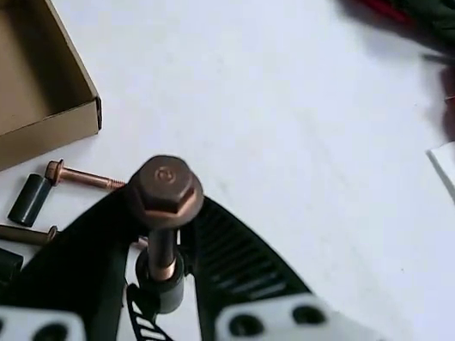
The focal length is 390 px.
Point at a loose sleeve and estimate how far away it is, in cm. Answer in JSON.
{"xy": [30, 199], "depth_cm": 27.3}
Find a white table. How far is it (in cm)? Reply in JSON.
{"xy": [265, 66], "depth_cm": 38.5}
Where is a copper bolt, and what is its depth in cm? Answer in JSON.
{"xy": [165, 186], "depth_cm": 10.7}
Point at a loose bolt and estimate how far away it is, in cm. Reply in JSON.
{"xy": [82, 176], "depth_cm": 29.4}
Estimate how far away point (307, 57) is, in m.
0.399
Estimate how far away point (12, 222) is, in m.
0.277
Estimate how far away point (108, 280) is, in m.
0.088
